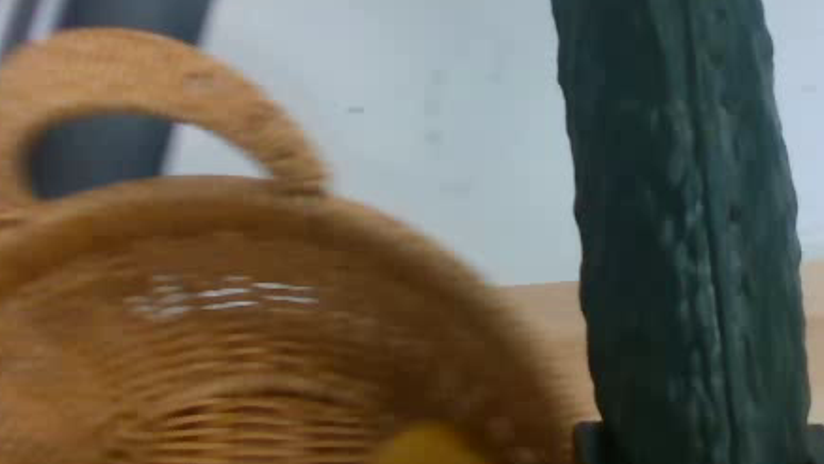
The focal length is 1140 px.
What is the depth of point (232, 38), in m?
0.451
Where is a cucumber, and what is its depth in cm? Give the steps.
Pixel: (685, 206)
Edges: (584, 254), (794, 231)
Apparent size = √((794 − 584)² + (254 − 231)²) = 211 px
Real size ≈ 2.8 cm
Depth = focal length × real size ÷ apparent size = 1140 × 2.8 ÷ 211 = 15.1 cm
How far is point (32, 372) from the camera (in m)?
0.363
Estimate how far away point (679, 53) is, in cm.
14.4
